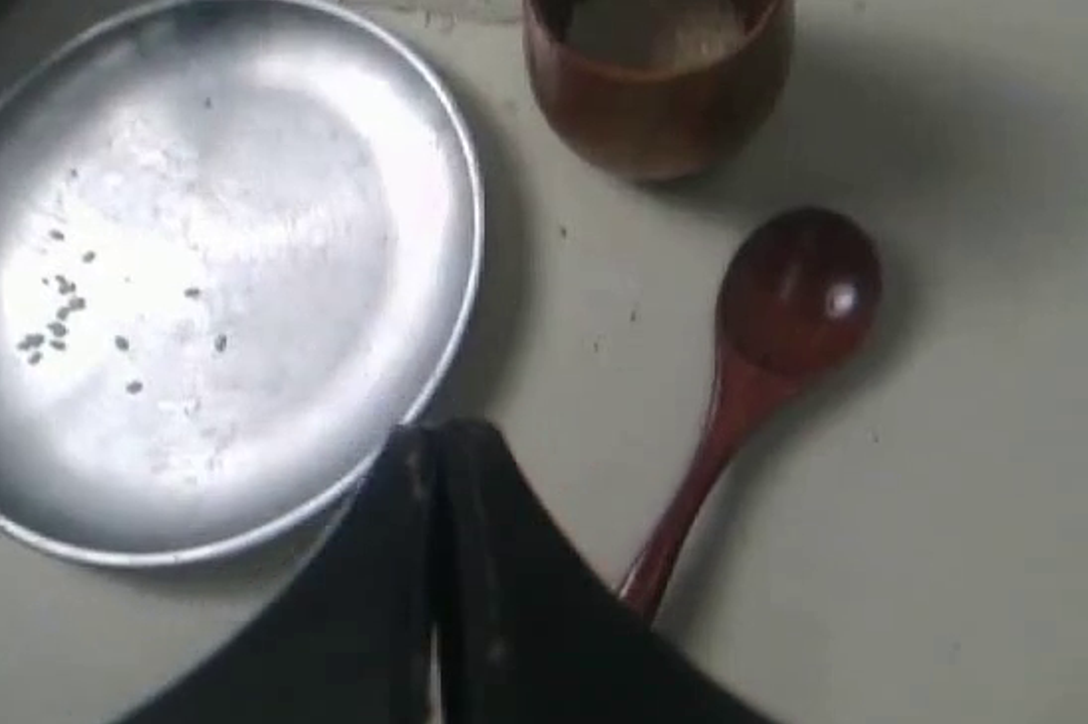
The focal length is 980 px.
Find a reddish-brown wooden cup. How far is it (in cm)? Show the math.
Location: (644, 123)
Edges: (525, 21), (793, 21)
Size in pixels = 793 - 525 = 268 px
True size ≈ 6.8 cm
Distance from the camera = focal length * true size / size in pixels = 980 * 6.8 / 268 = 24.9 cm
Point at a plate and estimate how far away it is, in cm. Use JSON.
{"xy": [199, 250], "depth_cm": 33.4}
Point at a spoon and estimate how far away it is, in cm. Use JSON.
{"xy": [799, 296], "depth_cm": 27.0}
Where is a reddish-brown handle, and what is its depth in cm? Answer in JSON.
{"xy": [751, 391], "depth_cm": 26.8}
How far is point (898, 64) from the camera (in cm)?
30.9
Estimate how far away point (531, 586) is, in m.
0.080
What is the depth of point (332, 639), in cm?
7.2
